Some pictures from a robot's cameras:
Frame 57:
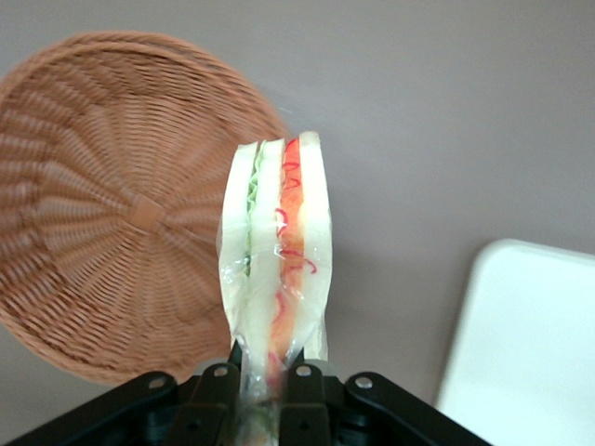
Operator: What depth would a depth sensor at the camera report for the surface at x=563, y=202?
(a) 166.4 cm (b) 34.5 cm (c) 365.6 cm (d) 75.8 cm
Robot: b
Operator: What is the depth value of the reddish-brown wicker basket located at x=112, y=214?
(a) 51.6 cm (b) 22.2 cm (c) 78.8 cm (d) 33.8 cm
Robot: d
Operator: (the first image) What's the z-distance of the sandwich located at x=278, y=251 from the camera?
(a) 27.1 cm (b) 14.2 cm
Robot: b
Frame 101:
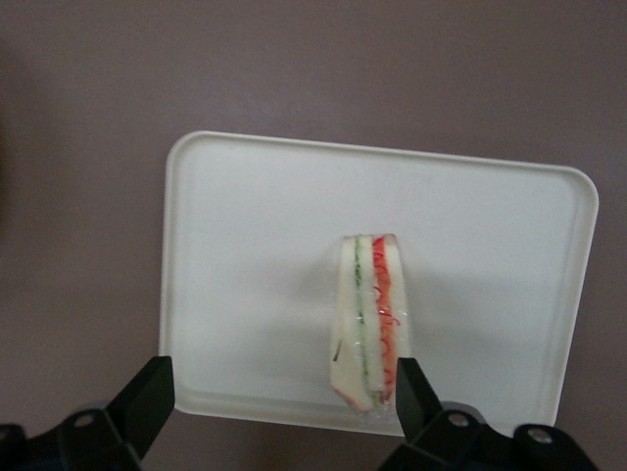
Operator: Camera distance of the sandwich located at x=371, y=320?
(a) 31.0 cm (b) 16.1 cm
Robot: a
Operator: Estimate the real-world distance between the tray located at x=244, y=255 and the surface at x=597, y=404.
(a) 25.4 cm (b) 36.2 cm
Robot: b
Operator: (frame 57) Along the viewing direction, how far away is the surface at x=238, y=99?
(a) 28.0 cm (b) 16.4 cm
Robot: a
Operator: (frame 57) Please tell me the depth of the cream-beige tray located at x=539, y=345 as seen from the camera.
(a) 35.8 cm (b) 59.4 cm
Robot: a
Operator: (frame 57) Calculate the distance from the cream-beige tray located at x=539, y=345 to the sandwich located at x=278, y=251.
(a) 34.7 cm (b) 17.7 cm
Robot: a
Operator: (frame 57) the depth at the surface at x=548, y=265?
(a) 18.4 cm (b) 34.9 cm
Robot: b
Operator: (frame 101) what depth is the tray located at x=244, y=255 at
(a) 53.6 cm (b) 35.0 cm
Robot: b
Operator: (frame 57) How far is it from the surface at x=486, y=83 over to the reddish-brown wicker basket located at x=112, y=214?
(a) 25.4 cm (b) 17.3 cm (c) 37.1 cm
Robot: c
